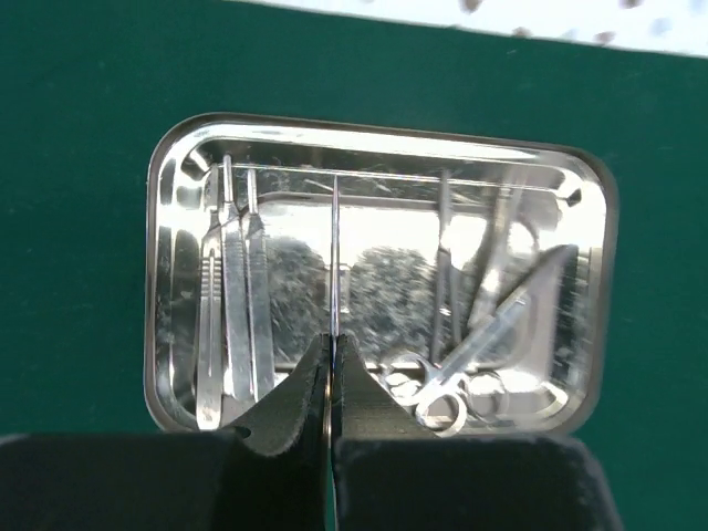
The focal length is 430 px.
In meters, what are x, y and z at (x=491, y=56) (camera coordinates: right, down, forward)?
(0.072, -0.117, 0.237)

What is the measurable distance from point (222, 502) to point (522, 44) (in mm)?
271

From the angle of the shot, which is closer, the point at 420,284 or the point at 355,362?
the point at 355,362

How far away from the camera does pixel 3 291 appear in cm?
20.3

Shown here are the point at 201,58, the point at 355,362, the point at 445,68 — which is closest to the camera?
the point at 355,362

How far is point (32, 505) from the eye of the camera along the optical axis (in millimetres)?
30

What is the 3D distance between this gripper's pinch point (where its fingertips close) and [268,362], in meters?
0.090

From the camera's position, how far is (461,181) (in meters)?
0.238

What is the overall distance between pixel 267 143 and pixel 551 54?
168mm

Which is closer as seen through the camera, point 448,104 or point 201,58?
point 201,58

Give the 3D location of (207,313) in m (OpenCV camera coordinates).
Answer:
(-0.078, 0.023, 0.218)

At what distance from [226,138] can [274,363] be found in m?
0.117

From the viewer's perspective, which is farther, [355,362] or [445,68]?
[445,68]

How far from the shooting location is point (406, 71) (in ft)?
0.752

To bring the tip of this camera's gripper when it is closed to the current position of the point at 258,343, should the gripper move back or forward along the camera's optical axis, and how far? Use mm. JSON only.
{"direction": "forward", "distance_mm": 75}

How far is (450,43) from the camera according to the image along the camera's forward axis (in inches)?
9.15

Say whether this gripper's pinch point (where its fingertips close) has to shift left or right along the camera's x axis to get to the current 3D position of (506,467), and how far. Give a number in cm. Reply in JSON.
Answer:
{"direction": "right", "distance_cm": 1.9}

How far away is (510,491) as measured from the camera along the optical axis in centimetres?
3.1

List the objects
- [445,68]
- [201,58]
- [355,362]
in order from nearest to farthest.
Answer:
1. [355,362]
2. [201,58]
3. [445,68]

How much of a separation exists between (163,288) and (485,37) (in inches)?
8.56

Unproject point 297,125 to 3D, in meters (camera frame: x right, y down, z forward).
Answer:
(-0.033, -0.073, 0.219)

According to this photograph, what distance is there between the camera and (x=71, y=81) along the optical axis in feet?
0.667

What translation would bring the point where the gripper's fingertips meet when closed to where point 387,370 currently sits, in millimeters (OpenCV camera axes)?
(23, 31, 88)

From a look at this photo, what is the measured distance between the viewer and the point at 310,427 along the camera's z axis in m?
0.075

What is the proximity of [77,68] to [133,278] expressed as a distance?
0.339ft

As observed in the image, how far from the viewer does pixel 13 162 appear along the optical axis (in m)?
0.201

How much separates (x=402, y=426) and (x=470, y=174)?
0.190 metres
